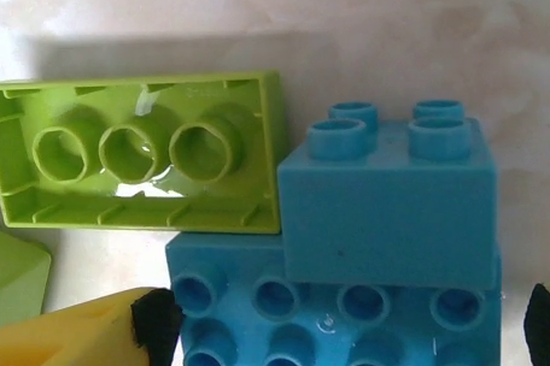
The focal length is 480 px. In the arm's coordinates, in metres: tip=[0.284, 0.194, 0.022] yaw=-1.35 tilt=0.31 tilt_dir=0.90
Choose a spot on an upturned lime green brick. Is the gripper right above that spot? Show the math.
Upturned lime green brick: pixel (130, 153)
Going straight down, the gripper lands at: (350, 310)
Gap right in the picture ~ -0.049 m
Gap up in the picture ~ 0.028 m
Picture right, in the arm's axes = (cos(yaw), sin(yaw)) = (cos(-1.35), sin(-1.35)) = (0.219, -0.976)
Picture up, in the arm's axes = (-sin(yaw), cos(yaw)) = (0.976, 0.219)
Move = gap right * picture right + gap up * picture up = -0.049 * (0.219, -0.976) + 0.028 * (0.976, 0.219) = (0.017, 0.054) m
Target = tip + move = (0.284, 0.194) + (0.017, 0.054) = (0.301, 0.248) m
Distance to move = sqrt(0.017**2 + 0.054**2) = 0.057 m
Lined up (within 0.02 m)? 0.057 >= 0.02, so no
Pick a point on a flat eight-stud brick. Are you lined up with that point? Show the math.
Flat eight-stud brick: pixel (323, 337)
Going straight down, the gripper lands at: (350, 310)
Gap right in the picture ~ -0.004 m
Gap up in the picture ~ -0.005 m
Picture right, in the arm's axes = (cos(yaw), sin(yaw)) = (cos(-1.35), sin(-1.35)) = (0.219, -0.976)
Picture up, in the arm's axes = (-sin(yaw), cos(yaw)) = (0.976, 0.219)
Move = gap right * picture right + gap up * picture up = -0.004 * (0.219, -0.976) + (-0.005) * (0.976, 0.219) = (-0.006, 0.003) m
Target = tip + move = (0.284, 0.194) + (-0.006, 0.003) = (0.278, 0.197) m
Distance to move = sqrt((-0.006)**2 + 0.003**2) = 0.007 m
Lined up (within 0.02 m)? 0.007 < 0.02, so yes
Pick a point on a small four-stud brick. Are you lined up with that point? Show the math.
Small four-stud brick: pixel (390, 211)
Going straight down, the gripper lands at: (350, 310)
Gap right in the picture ~ 0.009 m
Gap up in the picture ~ 0.028 m
Picture right, in the arm's axes = (cos(yaw), sin(yaw)) = (cos(-1.35), sin(-1.35)) = (0.219, -0.976)
Picture up, in the arm's axes = (-sin(yaw), cos(yaw)) = (0.976, 0.219)
Move = gap right * picture right + gap up * picture up = 0.009 * (0.219, -0.976) + 0.028 * (0.976, 0.219) = (0.029, -0.003) m
Target = tip + move = (0.284, 0.194) + (0.029, -0.003) = (0.313, 0.191) m
Distance to move = sqrt(0.029**2 + (-0.003)**2) = 0.029 m
Lined up (within 0.02 m)? 0.029 >= 0.02, so no
